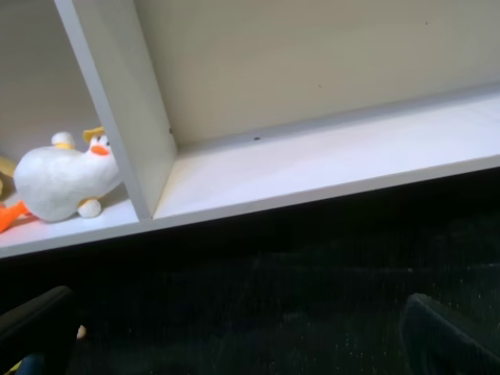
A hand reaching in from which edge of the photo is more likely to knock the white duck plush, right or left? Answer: left
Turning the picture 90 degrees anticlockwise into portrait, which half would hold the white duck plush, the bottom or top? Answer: bottom
